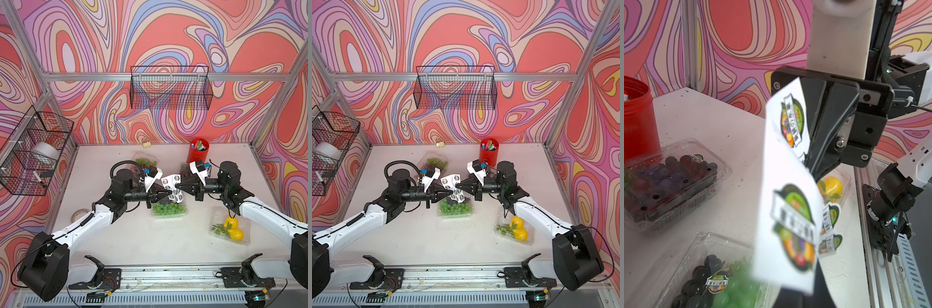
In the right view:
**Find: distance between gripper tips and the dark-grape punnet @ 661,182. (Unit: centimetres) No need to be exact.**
30 cm

